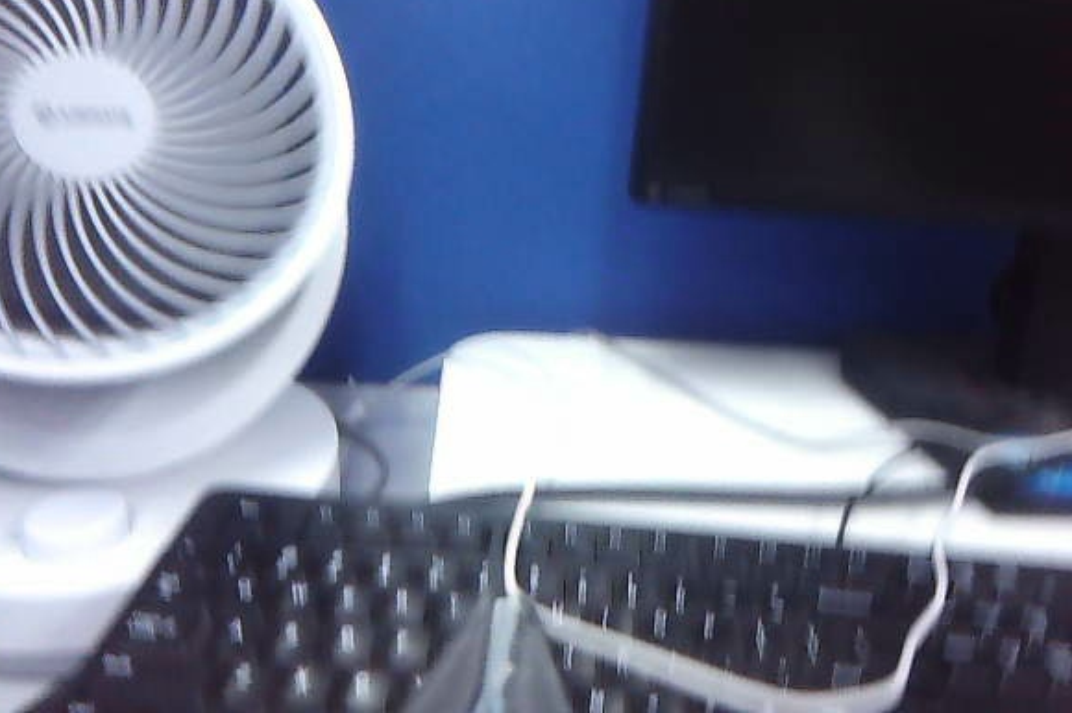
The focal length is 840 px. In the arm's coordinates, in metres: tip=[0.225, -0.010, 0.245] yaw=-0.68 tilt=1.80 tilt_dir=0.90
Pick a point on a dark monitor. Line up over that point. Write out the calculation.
Dark monitor: pixel (906, 21)
Spot straight below the gripper: below the picture
Gap right in the picture: about 0.158 m
Gap up in the picture: about 0.349 m
Picture right, in the arm's axes = (cos(yaw), sin(yaw)) = (cos(-0.68), sin(-0.68)) = (0.778, -0.629)
Picture up, in the arm's axes = (-sin(yaw), cos(yaw)) = (0.629, 0.778)
Move = gap right * picture right + gap up * picture up = 0.158 * (0.778, -0.629) + 0.349 * (0.629, 0.778) = (0.342, 0.172) m
Goal = tip + move = (0.225, -0.010) + (0.342, 0.172) = (0.567, 0.162) m
Distance to move = sqrt(0.342^2 + 0.172^2) = 0.383 m
Already lined up (within 0.02 m)? 0.383 >= 0.02, so no
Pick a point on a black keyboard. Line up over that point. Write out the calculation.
Black keyboard: pixel (281, 603)
Spot straight below the gripper: below the picture
Gap right in the picture: about -0.094 m
Gap up in the picture: about 0.181 m
Picture right, in the arm's axes = (cos(yaw), sin(yaw)) = (cos(-0.68), sin(-0.68)) = (0.778, -0.629)
Picture up, in the arm's axes = (-sin(yaw), cos(yaw)) = (0.629, 0.778)
Move = gap right * picture right + gap up * picture up = -0.094 * (0.778, -0.629) + 0.181 * (0.629, 0.778) = (0.041, 0.200) m
Goal = tip + move = (0.225, -0.010) + (0.041, 0.200) = (0.266, 0.190) m
Distance to move = sqrt(0.041^2 + 0.200^2) = 0.204 m
Already lined up (within 0.02 m)? 0.204 >= 0.02, so no
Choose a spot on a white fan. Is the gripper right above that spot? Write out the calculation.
White fan: pixel (167, 126)
Spot straight below the gripper: below the picture
Gap right in the picture: about -0.158 m
Gap up in the picture: about 0.251 m
Picture right, in the arm's axes = (cos(yaw), sin(yaw)) = (cos(-0.68), sin(-0.68)) = (0.778, -0.629)
Picture up, in the arm's axes = (-sin(yaw), cos(yaw)) = (0.629, 0.778)
Move = gap right * picture right + gap up * picture up = -0.158 * (0.778, -0.629) + 0.251 * (0.629, 0.778) = (0.035, 0.295) m
Goal = tip + move = (0.225, -0.010) + (0.035, 0.295) = (0.260, 0.285) m
Distance to move = sqrt(0.035^2 + 0.295^2) = 0.297 m
Lined up (within 0.02 m)? 0.297 >= 0.02, so no
